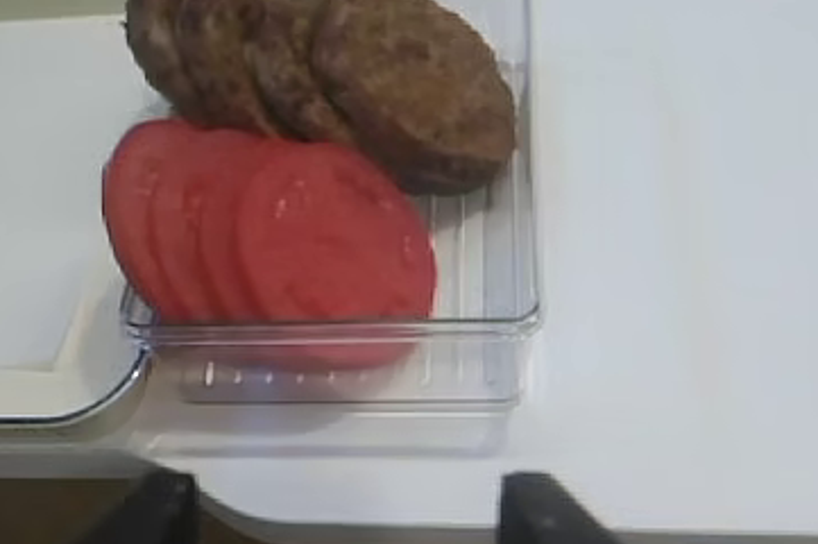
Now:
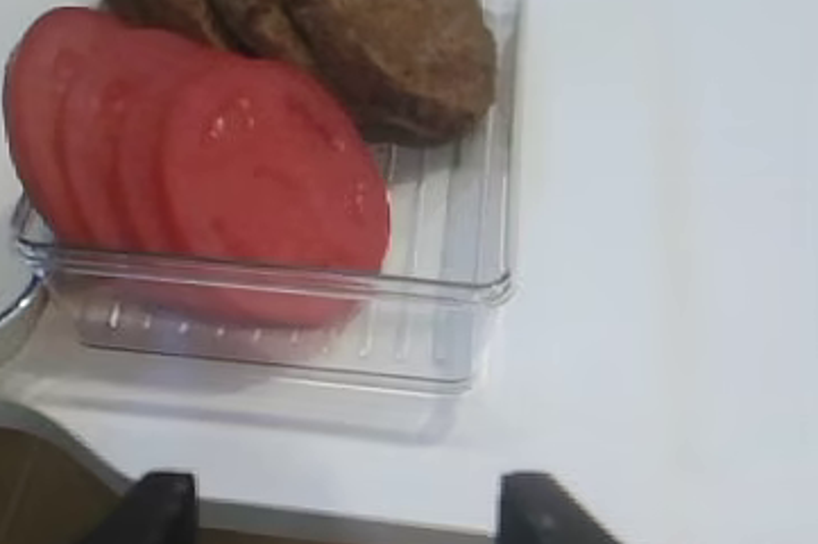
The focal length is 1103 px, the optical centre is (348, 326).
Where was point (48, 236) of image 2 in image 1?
[151, 318]
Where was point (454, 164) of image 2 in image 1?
[487, 207]
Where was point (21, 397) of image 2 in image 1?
[140, 452]
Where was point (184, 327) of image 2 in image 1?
[270, 378]
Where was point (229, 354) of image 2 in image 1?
[310, 397]
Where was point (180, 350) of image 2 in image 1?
[267, 398]
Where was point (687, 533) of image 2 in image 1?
[720, 510]
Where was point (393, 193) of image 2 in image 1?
[436, 239]
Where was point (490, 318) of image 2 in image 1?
[530, 343]
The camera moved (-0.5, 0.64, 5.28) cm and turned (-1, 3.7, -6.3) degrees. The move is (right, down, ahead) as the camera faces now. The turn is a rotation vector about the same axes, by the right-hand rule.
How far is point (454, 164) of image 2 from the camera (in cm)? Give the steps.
In image 1: (487, 207)
Lens distortion: small
With the camera's turn undone = (487, 207) rotated by (1, -3.7, 6.3) degrees = (429, 200)
Parallax in y = 200 − 164 = 36 px
Pixels from centre = 200 − 326 = -126 px
Depth = (focal length × move down − pixels from centre × move ahead) ÷ parallax = (1103 × 0.64 − (-126) × 5.28) ÷ 36 = (705.92 − (-665.28)) ÷ 36 = 1371.2 ÷ 36 = 38.1 cm
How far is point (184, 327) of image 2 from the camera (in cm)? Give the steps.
In image 1: (270, 378)
Lens distortion: small
With the camera's turn undone = (270, 378) rotated by (1, -3.7, 6.3) degrees = (194, 346)
Parallax in y = 346 − 327 = 19 px
Pixels from centre = 346 − 326 = 20 px
Depth = (focal length × move down − pixels from centre × move ahead) ÷ parallax = (1103 × 0.64 − 20 × 5.28) ÷ 19 = (705.92 − 105.6) ÷ 19 = 600.32 ÷ 19 = 31.6 cm
